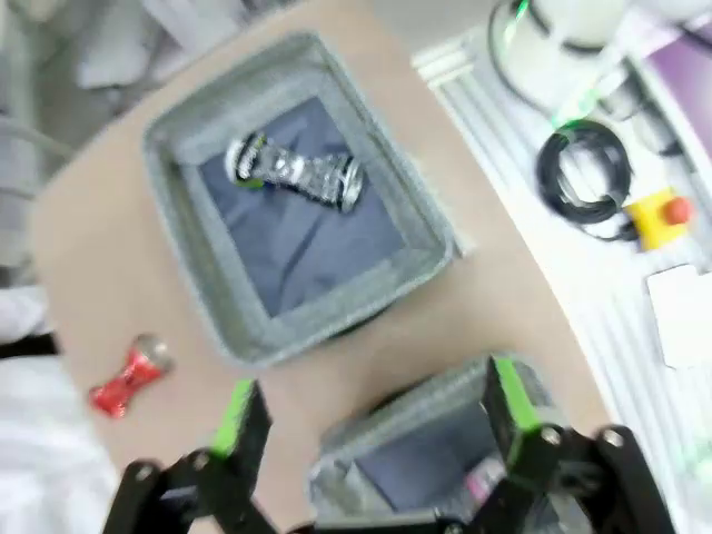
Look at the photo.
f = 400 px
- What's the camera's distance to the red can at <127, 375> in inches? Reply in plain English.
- Measured from the camera, the red can at <127, 375> is 15.6 inches away.
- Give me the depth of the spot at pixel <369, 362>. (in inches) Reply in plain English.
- The camera sees the spot at pixel <369, 362> at a depth of 16.0 inches.
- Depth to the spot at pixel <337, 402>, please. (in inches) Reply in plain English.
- By my estimate, the spot at pixel <337, 402> is 16.1 inches from the camera.
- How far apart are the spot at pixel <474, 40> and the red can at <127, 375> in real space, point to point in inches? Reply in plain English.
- The segment joining the spot at pixel <474, 40> and the red can at <127, 375> has a length of 26.5 inches.
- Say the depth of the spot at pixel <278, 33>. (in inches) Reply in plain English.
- The spot at pixel <278, 33> sits 17.8 inches from the camera.
